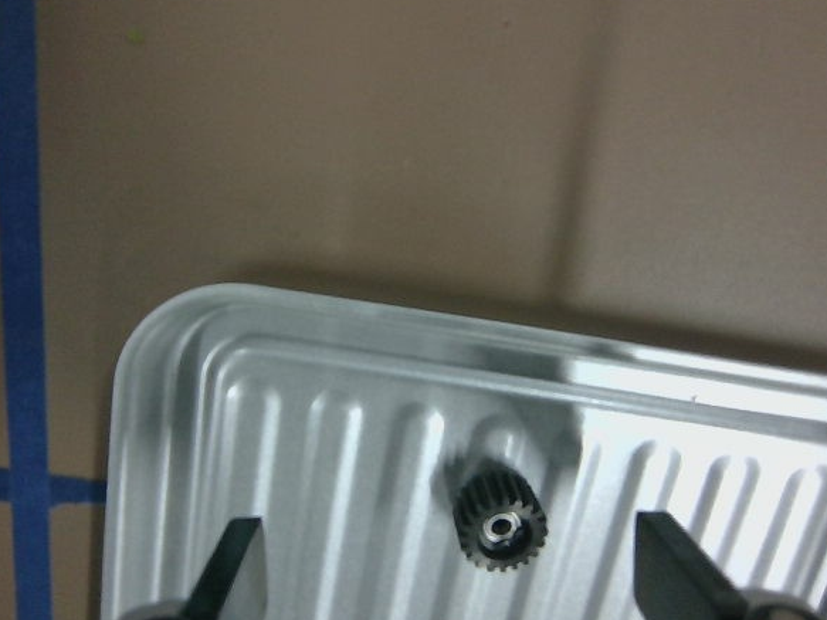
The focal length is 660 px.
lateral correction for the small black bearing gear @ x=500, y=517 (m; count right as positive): 0.012
